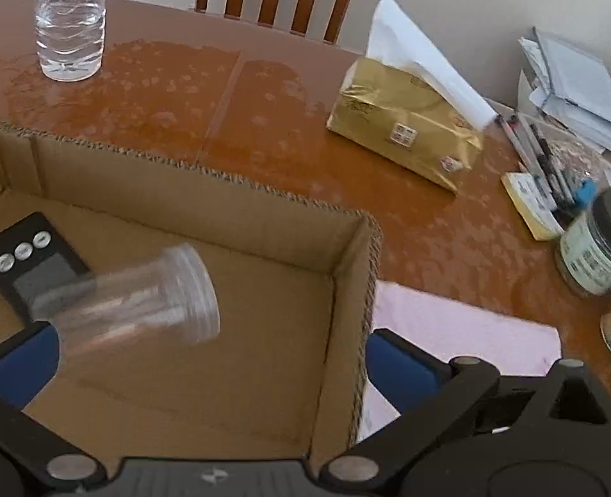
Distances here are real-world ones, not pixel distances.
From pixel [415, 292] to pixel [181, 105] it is 25 cm.
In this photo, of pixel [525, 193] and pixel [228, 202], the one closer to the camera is pixel [228, 202].
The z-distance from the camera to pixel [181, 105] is 39 cm.
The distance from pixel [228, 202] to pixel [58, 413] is 15 cm.
